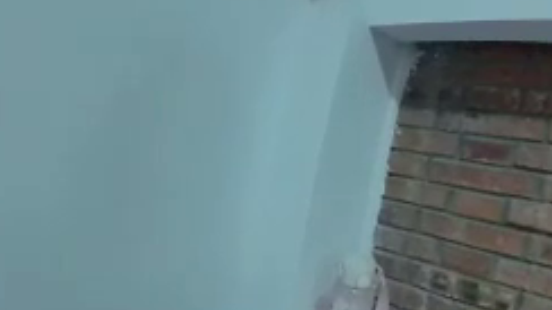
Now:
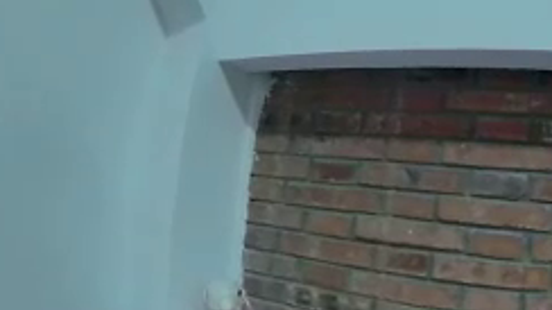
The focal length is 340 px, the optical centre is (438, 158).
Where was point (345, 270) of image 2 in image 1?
[491, 257]
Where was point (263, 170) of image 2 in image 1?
[405, 144]
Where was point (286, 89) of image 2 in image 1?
[434, 62]
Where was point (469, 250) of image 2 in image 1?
out of view
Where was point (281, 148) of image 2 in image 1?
[427, 122]
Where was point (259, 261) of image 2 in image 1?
[393, 239]
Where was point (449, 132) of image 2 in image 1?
out of view
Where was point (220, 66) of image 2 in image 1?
[371, 32]
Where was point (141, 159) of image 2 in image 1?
[281, 122]
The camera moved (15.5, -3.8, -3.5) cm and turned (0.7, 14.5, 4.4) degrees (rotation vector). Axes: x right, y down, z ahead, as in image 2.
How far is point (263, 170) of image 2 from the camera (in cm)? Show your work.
In image 1: (405, 144)
Lens distortion: too large to triangulate
Depth by eye ≈ 78.7 cm
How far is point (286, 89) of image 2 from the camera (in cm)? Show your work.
In image 1: (434, 62)
Lens distortion: too large to triangulate
Depth by eye ≈ 80.7 cm
